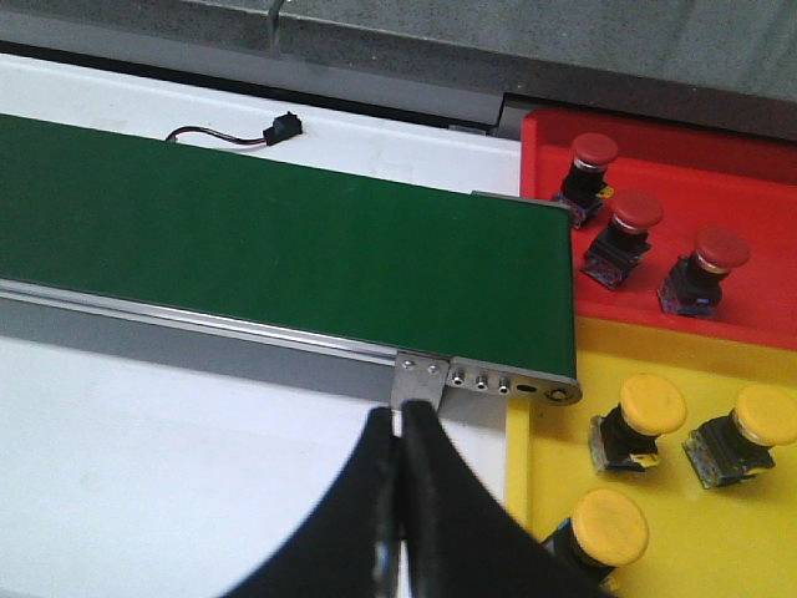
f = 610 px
If the camera moved only as far as the red button near (x=593, y=148) is away, would it still fall short of the yellow button near (x=610, y=526)?
no
If a perception system reported the yellow button near (x=610, y=526)'s side relative to the gripper in the camera view with left and right swapped by a bug, which side would it report, right or left?
left
If I pad the canvas so the red button near (x=593, y=148) ends up centred, which side needs the extra padding, right or left?
right
